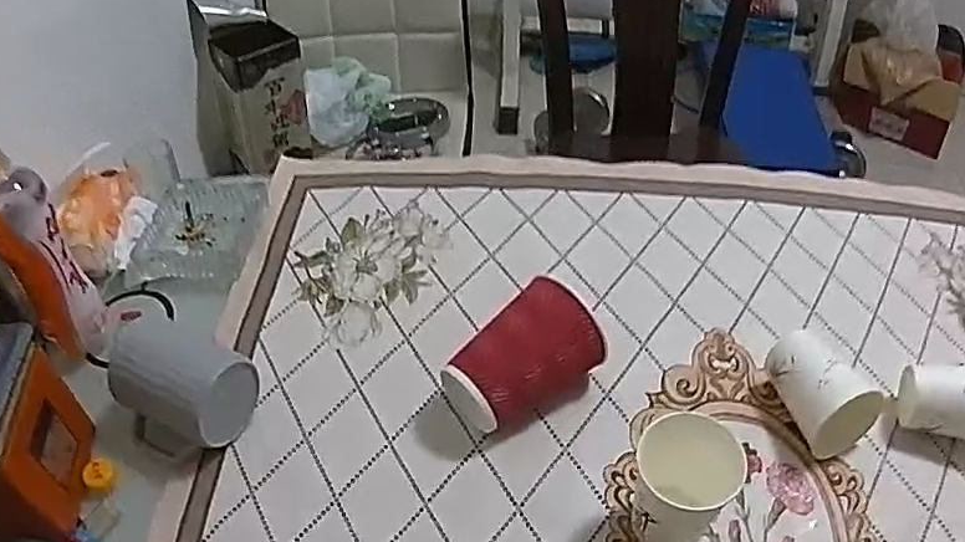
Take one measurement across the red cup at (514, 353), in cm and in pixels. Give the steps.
True span ≈ 8.1 cm
Edges: (485, 324), (560, 399)
Span in the image = √((560 − 485)² + (399 − 324)²) = 106 px
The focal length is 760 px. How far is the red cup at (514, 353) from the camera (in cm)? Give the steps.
Depth = focal length × true span / span in the image = 760 × 8.1 / 106 = 58.1 cm
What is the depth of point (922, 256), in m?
0.686
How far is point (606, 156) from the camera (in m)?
1.397
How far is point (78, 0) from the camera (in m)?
0.787
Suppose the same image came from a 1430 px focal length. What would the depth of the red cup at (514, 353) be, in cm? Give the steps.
Depth = focal length × true span / span in the image = 1430 × 8.1 / 106 = 109.3 cm
